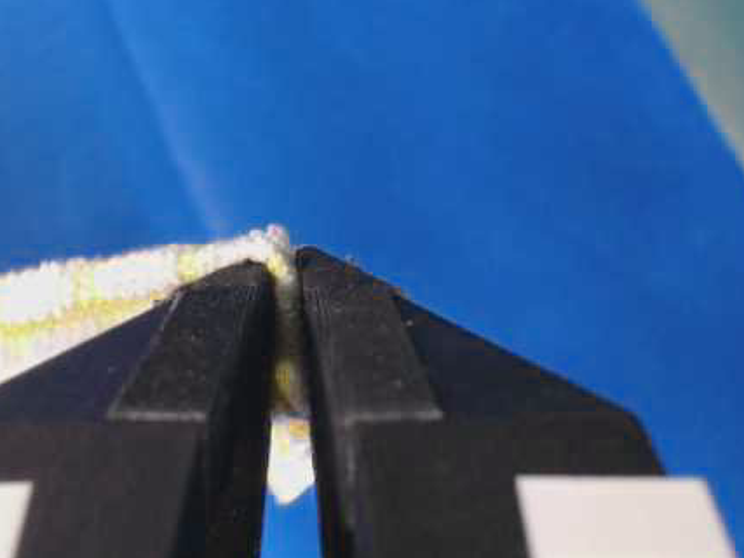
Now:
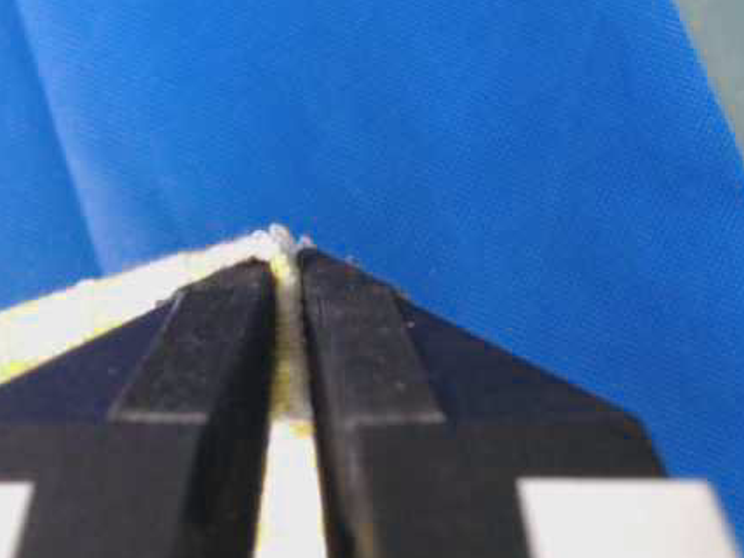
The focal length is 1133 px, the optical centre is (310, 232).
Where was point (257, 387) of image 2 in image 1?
on the gripper
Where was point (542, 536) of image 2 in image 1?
on the gripper
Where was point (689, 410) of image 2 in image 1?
[601, 167]
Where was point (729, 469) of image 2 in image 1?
[637, 206]
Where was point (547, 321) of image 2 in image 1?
[483, 112]
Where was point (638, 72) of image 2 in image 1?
out of view
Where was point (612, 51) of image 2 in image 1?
out of view
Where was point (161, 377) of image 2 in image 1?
on the gripper
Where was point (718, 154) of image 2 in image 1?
out of view
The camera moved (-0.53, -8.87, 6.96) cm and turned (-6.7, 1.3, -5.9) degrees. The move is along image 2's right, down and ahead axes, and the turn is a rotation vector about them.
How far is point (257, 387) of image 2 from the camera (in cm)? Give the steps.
Same point in image 1: it moves with the camera, so can't triangulate
Depth by eye ≈ 11.5 cm
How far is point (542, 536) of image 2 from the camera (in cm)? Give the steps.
Same point in image 1: it moves with the camera, so can't triangulate
Depth by eye ≈ 7.8 cm
